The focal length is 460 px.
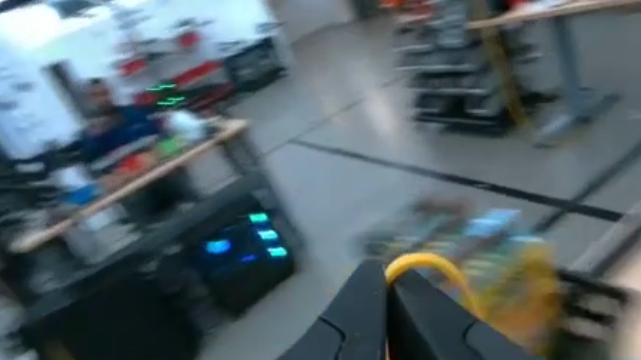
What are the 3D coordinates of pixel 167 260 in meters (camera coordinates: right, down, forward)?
(-0.809, 0.432, 2.474)

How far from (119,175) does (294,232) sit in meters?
1.04

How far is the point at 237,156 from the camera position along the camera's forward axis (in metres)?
2.80

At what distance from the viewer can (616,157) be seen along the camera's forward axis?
227.4 cm

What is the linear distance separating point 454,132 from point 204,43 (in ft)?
7.96

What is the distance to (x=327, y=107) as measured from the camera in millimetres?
4793

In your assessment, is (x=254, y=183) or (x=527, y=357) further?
(x=254, y=183)

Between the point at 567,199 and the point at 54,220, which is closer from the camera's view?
the point at 567,199

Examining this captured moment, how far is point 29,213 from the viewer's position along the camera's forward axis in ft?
8.74

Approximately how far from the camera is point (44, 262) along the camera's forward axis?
2.40 m

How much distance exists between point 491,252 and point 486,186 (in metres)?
2.46

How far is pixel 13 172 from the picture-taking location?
103.43 inches

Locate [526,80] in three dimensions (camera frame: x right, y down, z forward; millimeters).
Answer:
(1442, -693, 3200)

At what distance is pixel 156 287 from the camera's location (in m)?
2.23

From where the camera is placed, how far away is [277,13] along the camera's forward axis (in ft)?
15.24

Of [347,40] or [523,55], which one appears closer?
[523,55]

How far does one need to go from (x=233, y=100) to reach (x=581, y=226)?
3.38 meters

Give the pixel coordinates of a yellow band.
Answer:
(433, 276)
